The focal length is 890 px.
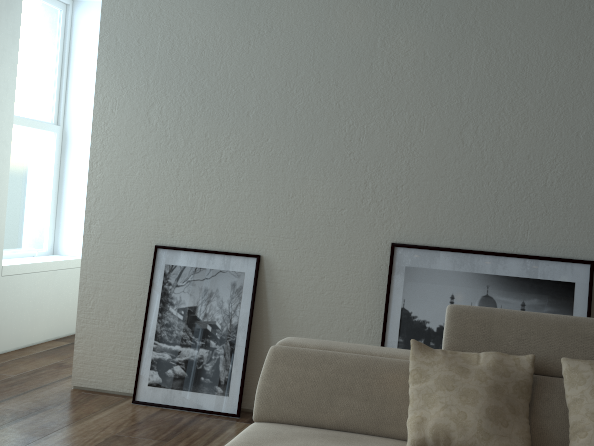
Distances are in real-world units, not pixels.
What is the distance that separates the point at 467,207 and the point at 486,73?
2.64ft

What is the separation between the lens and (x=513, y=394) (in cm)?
356

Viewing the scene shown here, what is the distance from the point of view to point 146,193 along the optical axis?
5732 mm

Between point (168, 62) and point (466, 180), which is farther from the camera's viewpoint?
point (168, 62)

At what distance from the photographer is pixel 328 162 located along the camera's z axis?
17.9ft

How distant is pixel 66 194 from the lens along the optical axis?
8105mm

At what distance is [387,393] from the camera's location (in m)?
3.74

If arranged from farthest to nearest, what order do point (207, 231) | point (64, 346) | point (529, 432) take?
point (64, 346) → point (207, 231) → point (529, 432)

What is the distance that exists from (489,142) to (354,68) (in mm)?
938

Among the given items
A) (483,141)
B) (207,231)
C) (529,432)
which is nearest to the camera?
(529,432)

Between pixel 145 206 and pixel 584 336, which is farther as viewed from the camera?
pixel 145 206

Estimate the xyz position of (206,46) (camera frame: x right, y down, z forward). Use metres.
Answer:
(-0.57, -1.12, 5.63)

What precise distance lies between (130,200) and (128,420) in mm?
1425

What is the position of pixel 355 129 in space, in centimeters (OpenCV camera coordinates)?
(36, -57, 542)

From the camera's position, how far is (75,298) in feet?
26.0

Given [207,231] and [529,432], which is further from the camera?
[207,231]

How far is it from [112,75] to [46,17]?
7.70 feet

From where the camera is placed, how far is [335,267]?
5.45m

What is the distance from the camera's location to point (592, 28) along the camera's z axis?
510cm

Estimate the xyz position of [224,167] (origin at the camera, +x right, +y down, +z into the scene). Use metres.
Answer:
(-0.46, -0.35, 5.61)

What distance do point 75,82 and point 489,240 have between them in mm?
4459

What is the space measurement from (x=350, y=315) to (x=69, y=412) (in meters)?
1.76

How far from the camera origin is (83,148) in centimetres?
806
